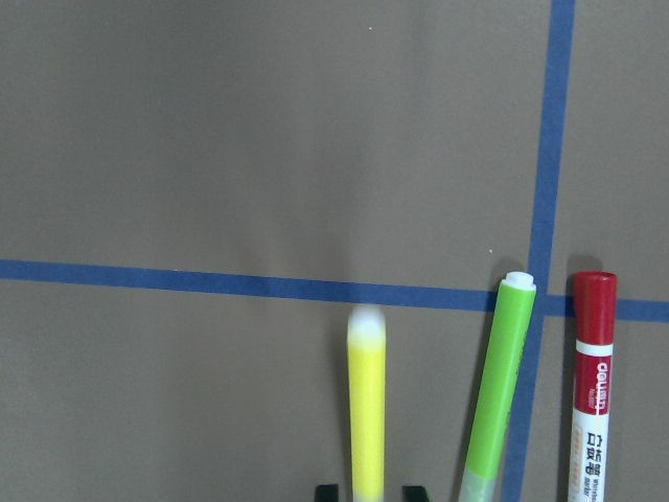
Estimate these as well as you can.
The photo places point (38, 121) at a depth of 232 millimetres.
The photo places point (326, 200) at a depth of 227 millimetres.
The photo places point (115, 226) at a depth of 237 millimetres.
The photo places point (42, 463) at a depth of 261 millimetres.
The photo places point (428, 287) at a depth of 231 millimetres.
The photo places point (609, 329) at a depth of 216 millimetres.
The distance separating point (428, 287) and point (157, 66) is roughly 162 millimetres.
